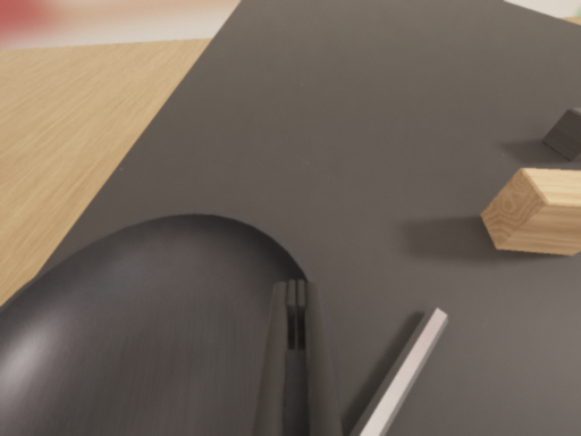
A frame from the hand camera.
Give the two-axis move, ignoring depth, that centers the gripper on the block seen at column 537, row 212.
120mm to the right; 22mm up

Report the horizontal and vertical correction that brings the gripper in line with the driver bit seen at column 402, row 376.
44mm to the right; 38mm down

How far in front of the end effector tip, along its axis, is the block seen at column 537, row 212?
Around 42mm

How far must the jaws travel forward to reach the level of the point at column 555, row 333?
Around 22mm

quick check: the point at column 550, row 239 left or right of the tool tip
Right

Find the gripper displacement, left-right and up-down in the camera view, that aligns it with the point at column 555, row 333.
124mm to the right; 32mm down

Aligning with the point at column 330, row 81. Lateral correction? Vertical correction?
45mm to the right; 138mm up

